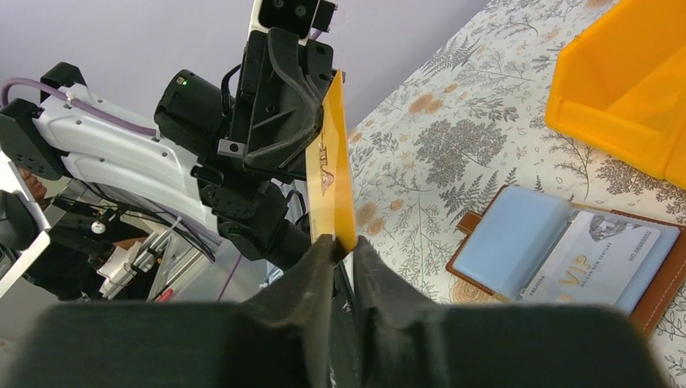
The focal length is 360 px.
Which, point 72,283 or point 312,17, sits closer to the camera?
point 312,17

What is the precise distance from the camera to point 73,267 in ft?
4.078

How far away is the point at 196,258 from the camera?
872 mm

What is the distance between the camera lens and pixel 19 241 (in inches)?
22.12

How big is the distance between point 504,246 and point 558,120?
4.92 inches

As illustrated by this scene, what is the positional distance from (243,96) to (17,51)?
60.3 cm

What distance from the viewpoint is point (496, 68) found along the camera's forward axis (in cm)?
50.5

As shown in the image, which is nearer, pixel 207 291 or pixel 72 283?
pixel 207 291

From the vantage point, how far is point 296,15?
0.922 ft

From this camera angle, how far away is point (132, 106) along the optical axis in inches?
26.15

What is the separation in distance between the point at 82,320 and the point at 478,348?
0.117 feet

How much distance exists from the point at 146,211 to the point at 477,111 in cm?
65.5

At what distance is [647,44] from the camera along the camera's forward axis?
0.309m

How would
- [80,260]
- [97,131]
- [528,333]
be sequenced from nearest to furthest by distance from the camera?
1. [528,333]
2. [97,131]
3. [80,260]

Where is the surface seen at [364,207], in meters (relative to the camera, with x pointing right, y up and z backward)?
(0.031, -0.020, -0.515)

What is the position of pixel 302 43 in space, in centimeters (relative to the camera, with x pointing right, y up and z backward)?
(-3.2, 12.0, -28.9)

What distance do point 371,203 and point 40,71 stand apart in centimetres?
60.9

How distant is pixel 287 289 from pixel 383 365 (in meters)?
0.033

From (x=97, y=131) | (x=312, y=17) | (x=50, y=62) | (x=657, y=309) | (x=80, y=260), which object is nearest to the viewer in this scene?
(x=657, y=309)

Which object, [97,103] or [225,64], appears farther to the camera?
[225,64]

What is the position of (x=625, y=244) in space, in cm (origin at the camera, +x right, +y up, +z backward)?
(19.5, -3.5, -24.4)

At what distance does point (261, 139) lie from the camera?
0.237 meters

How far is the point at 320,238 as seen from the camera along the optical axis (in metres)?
0.138
